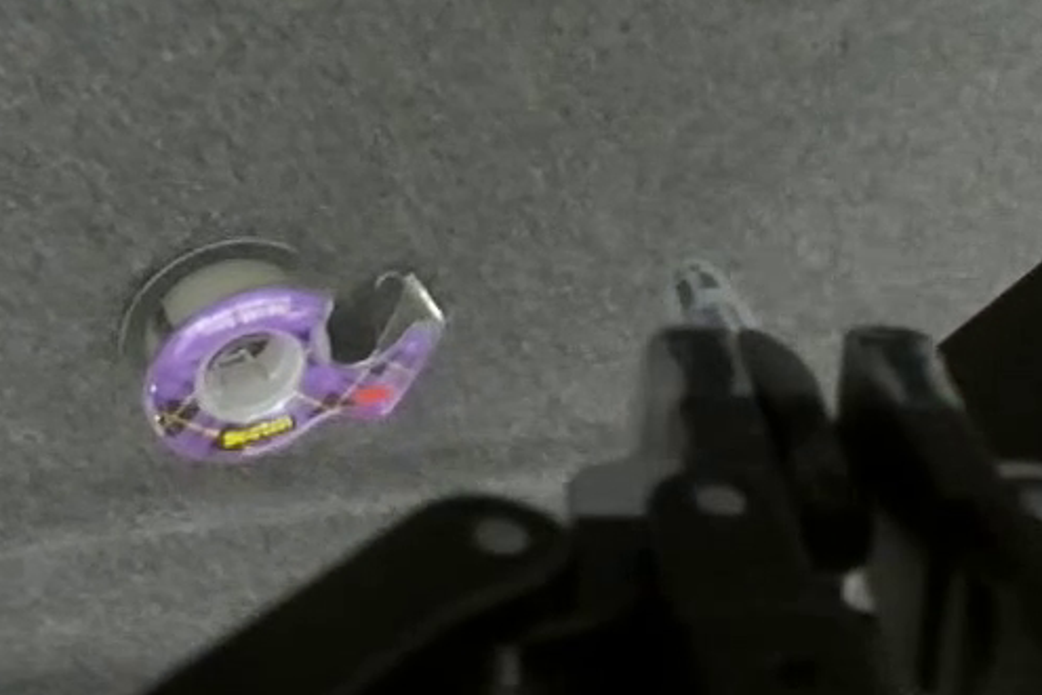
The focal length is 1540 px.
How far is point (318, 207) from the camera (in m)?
0.409
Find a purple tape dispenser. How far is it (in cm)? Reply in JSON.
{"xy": [270, 354], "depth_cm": 42.1}
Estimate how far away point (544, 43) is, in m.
0.410
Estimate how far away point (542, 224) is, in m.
0.450
